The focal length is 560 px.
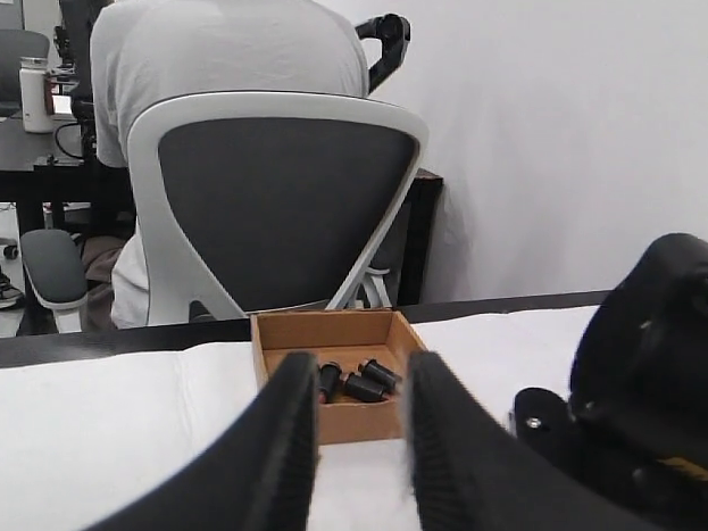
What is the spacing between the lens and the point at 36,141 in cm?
143.9

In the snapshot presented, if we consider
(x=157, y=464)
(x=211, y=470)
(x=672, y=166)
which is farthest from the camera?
(x=672, y=166)

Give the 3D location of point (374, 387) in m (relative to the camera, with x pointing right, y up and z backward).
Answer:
(0.018, -0.106, -0.497)

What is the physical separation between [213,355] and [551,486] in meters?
0.504

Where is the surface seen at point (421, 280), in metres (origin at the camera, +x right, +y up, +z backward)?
(0.208, -0.046, -1.744)

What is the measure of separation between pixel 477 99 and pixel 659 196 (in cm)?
57.6

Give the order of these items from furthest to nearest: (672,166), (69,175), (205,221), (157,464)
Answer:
(69,175) > (672,166) > (205,221) > (157,464)

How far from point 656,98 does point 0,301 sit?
2.175 m

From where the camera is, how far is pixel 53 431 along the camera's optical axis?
1.412ft

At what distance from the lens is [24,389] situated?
18.66 inches

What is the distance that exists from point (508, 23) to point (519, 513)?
1.359 meters

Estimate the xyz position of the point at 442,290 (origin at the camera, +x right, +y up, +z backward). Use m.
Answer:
(0.260, -0.073, -1.647)

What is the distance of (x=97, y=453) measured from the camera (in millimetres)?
413

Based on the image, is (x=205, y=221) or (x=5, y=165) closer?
(x=205, y=221)

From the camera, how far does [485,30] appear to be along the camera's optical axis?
132.9 cm

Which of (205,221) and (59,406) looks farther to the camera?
(205,221)

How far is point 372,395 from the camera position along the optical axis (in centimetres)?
49.1

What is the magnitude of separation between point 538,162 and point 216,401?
0.953 m

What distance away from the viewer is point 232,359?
54.3 centimetres

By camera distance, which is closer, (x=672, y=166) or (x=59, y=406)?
(x=59, y=406)

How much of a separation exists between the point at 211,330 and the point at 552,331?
15.52 inches

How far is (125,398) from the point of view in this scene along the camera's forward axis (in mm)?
476

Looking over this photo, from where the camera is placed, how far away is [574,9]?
1.064 metres
